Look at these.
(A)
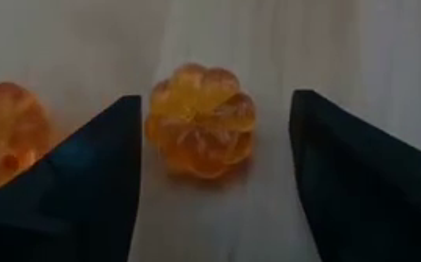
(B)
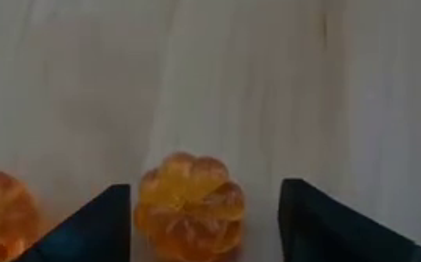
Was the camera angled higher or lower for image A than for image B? lower
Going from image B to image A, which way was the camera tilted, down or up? down
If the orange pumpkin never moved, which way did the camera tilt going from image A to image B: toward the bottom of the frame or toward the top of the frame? toward the top of the frame
